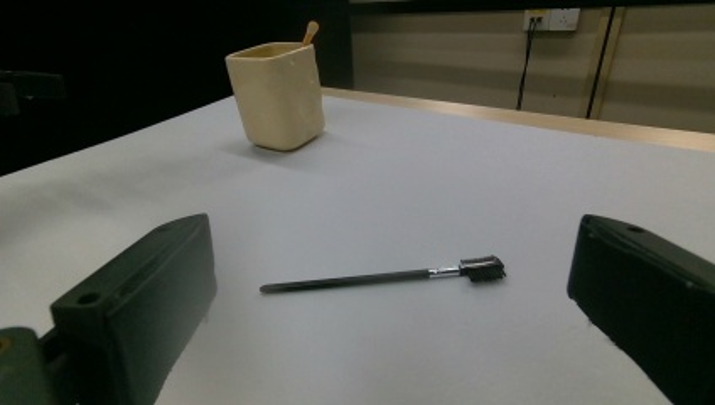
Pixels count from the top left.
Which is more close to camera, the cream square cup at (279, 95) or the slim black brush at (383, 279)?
The slim black brush
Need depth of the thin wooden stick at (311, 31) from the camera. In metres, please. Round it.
0.42 meters
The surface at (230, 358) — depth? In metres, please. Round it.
0.21 meters
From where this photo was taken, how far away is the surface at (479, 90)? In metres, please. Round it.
1.50 meters
